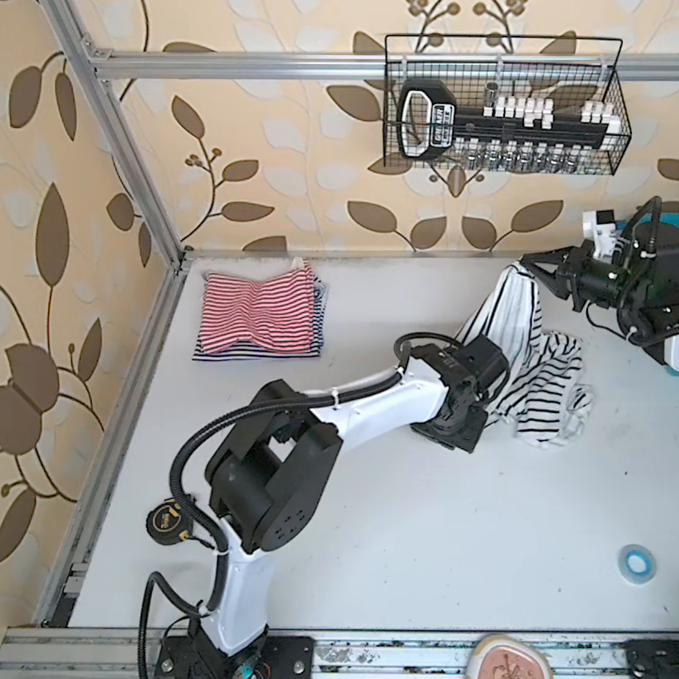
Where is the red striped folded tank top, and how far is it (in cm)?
(279, 315), 109.8 cm
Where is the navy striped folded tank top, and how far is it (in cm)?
(321, 288), 116.0 cm
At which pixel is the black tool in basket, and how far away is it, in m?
(429, 121), 0.850 m
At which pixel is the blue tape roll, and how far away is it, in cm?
(636, 562), 84.5 cm
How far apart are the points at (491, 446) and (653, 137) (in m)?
0.618
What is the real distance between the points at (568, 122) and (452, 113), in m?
0.167
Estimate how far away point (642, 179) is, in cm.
112.6
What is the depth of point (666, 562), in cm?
84.4
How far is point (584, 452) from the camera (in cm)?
95.7
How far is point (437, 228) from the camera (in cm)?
121.6
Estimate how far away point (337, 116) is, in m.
1.014
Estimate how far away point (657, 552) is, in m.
0.851
